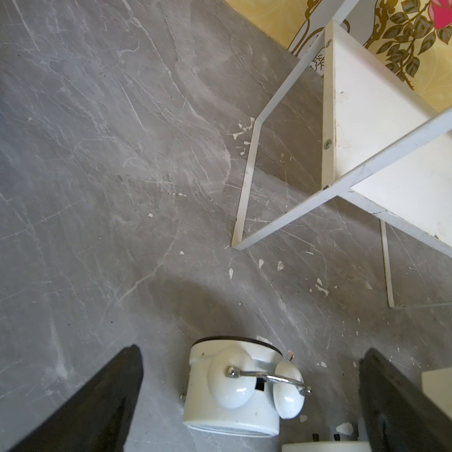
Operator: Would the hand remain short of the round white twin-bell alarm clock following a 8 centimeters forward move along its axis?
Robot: No
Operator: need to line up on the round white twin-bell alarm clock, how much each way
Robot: 0.7 centimeters to the left / 7.5 centimeters down
